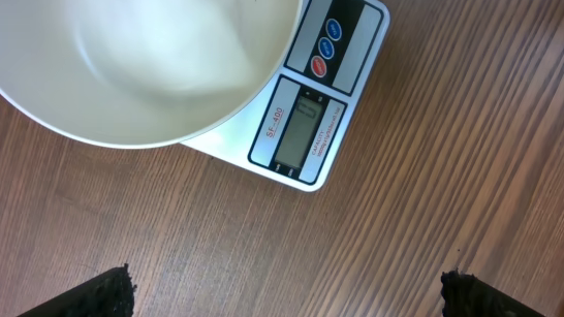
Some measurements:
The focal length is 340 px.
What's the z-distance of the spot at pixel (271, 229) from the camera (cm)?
27.6 cm.

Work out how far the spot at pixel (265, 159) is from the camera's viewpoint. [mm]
252 mm.

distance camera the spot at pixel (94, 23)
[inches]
9.1 in.

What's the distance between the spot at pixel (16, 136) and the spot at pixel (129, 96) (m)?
0.116 m.

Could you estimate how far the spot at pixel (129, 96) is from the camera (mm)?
227 mm.

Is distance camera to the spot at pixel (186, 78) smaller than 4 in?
No.

